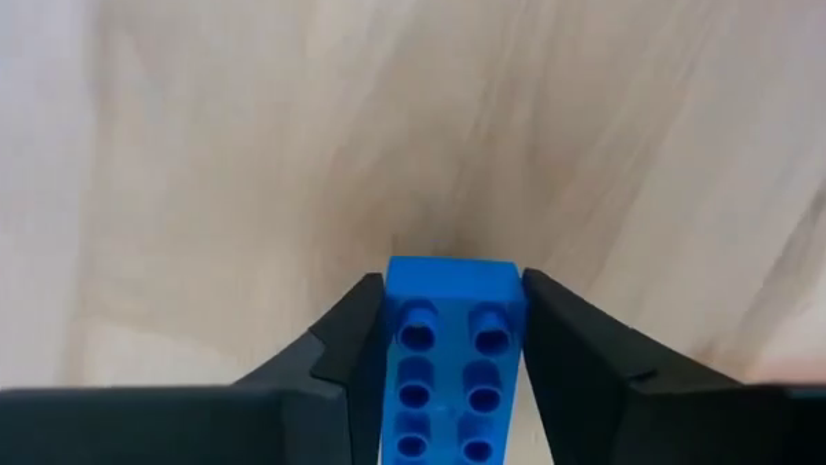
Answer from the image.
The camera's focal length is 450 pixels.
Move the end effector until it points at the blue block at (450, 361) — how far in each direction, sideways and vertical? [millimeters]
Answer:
left by 2 mm and down by 7 mm
